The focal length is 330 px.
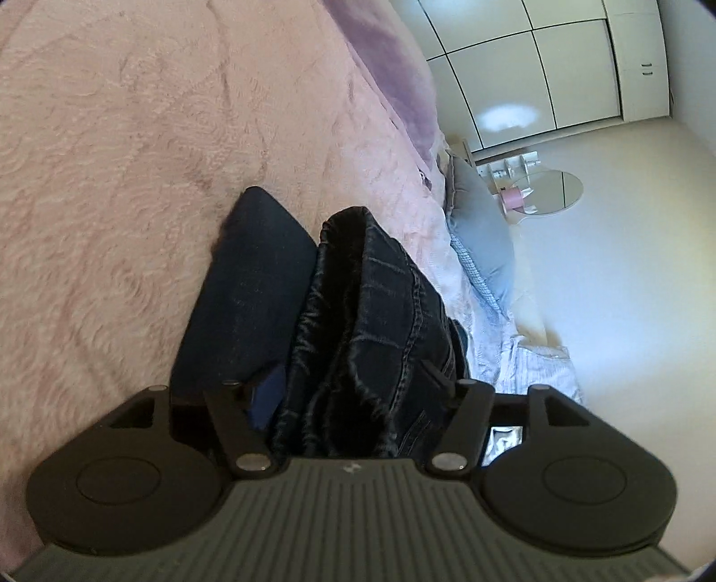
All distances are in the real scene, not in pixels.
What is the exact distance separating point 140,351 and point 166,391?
0.080 ft

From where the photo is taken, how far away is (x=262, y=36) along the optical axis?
234mm

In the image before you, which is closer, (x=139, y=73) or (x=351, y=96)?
(x=139, y=73)

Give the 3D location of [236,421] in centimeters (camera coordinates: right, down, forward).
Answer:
(-2.9, 3.3, 7.4)

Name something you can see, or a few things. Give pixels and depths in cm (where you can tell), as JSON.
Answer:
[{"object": "grey pillow", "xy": [483, 233], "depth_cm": 84.4}, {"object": "jeans", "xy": [358, 313]}]

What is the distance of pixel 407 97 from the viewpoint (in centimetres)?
57.3

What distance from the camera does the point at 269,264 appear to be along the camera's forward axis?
0.544 feet

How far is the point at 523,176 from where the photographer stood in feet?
5.69

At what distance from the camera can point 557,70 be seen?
4.677 feet

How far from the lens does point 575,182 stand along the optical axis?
1622 millimetres

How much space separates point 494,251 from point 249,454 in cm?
92.6

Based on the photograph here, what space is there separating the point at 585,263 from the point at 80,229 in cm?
187.7

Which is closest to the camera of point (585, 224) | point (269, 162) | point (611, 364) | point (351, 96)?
point (269, 162)

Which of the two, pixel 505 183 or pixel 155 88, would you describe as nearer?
pixel 155 88

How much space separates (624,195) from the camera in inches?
56.50

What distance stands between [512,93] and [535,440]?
2190 millimetres

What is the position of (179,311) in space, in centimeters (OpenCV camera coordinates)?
(-7.0, 0.9, 11.9)

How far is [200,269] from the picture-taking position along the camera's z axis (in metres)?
0.14
